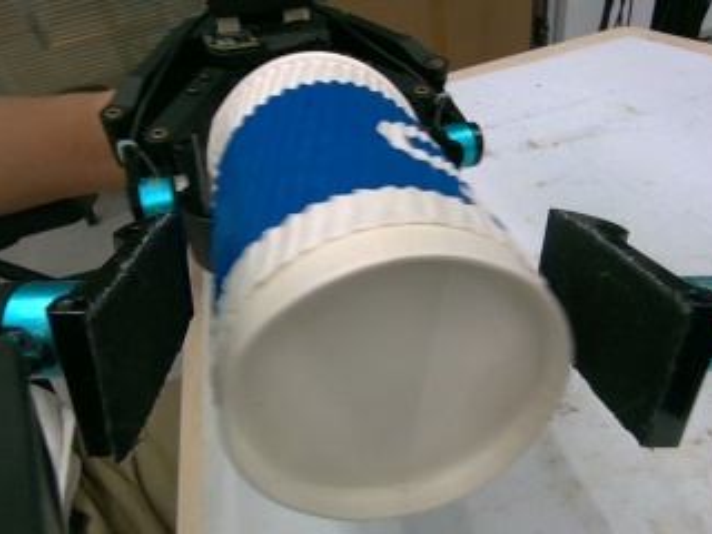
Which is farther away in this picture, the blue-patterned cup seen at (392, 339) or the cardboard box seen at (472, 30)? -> The cardboard box is further away.
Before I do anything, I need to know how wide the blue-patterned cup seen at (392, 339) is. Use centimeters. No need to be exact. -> Approximately 5 centimeters.
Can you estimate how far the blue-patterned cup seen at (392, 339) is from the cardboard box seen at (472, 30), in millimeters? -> They're about 2013 millimeters apart.
